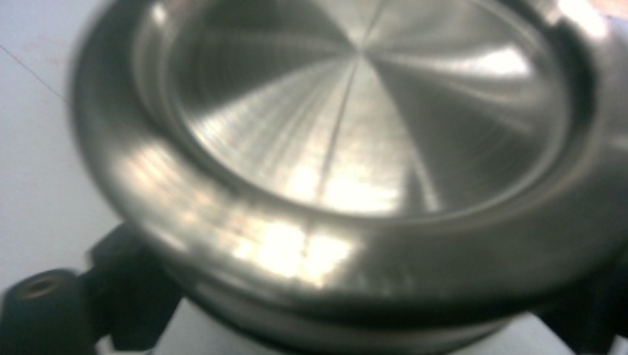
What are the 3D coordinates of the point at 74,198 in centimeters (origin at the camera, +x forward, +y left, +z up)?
(15.5, 11.6, -1.1)

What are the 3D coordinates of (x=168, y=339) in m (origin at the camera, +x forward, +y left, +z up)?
(0.118, 0.054, -0.060)

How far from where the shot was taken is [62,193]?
15.7 cm

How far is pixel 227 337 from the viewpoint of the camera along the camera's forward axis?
0.110 m

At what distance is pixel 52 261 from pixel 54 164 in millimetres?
58

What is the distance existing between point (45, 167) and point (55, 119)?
3.9cm

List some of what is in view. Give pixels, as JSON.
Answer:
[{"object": "metal lid", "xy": [356, 148]}]

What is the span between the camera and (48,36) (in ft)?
0.799

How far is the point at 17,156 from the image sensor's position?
17.2cm

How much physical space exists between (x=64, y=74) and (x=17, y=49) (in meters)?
0.057

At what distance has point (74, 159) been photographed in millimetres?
170

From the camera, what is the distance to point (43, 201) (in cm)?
15.4

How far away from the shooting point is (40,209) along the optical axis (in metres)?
0.152

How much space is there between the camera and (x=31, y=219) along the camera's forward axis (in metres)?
0.149

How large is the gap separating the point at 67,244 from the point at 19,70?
158 millimetres
